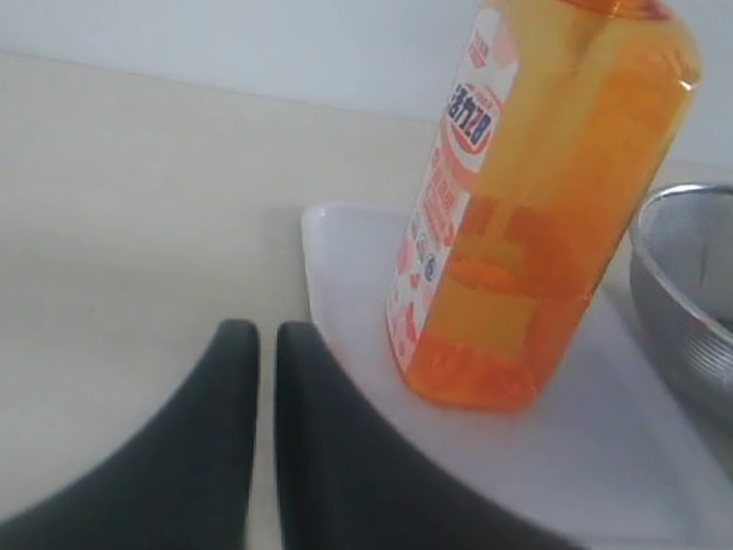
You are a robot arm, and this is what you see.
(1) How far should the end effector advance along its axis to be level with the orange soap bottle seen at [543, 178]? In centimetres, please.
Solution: 17.8 cm.
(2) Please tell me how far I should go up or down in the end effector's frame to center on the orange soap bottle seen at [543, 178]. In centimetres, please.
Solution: Down by 2.2 cm.
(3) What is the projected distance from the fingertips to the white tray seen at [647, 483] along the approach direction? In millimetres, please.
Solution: 180 mm.
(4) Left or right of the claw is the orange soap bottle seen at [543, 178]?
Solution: Right.
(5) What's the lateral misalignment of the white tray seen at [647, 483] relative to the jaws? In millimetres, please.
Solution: Right by 172 mm.
